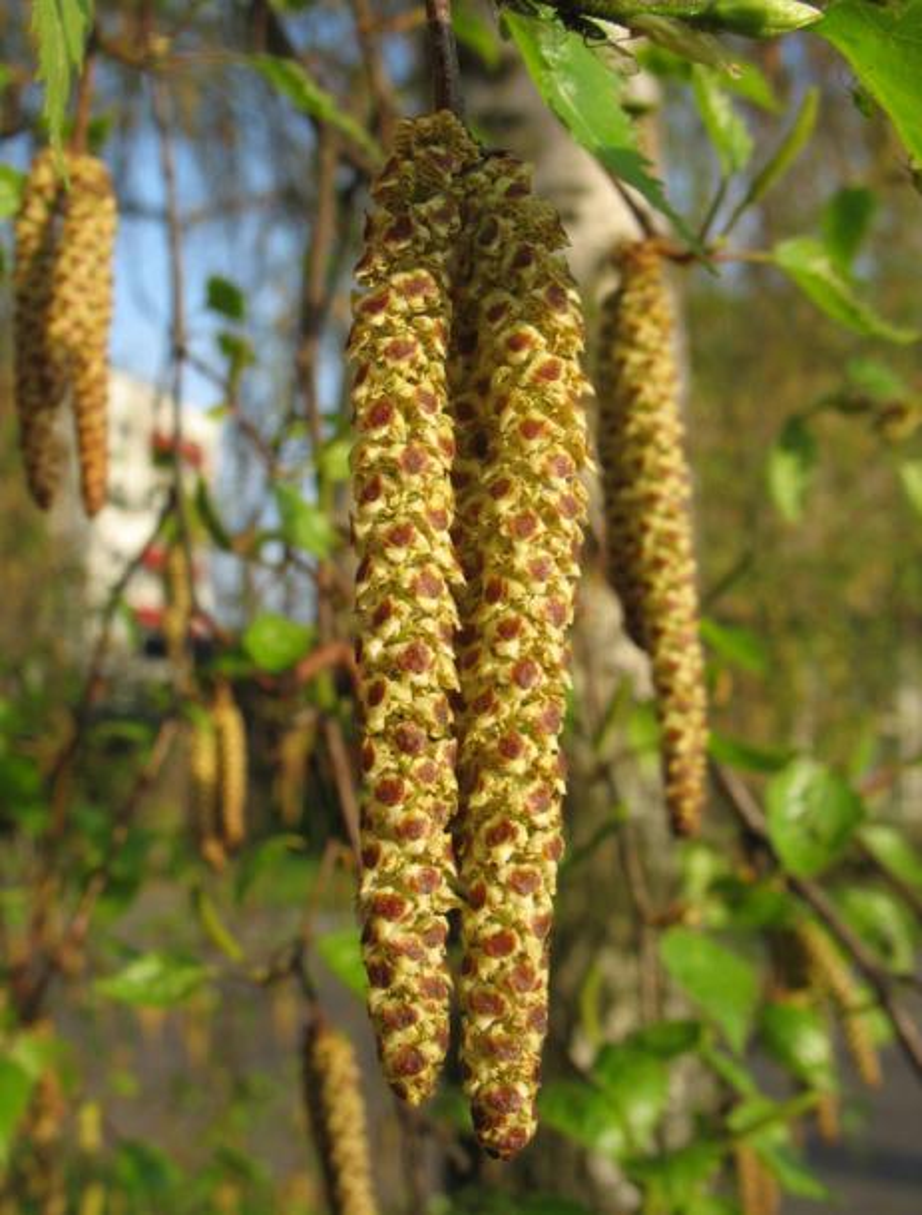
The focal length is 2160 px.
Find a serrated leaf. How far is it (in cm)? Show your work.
Pixel: (588, 102)
Endpoints: (508, 10), (690, 240)
Size in the image = √((690 - 508)² + (240 - 10)²) = 293 px
Actual size ≈ 1.6 cm
Depth = focal length · actual size / size in the image = 2160 · 1.6 / 293 = 11.8 cm
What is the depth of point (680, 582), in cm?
15.1
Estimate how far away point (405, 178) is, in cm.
11.2
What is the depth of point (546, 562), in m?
0.110
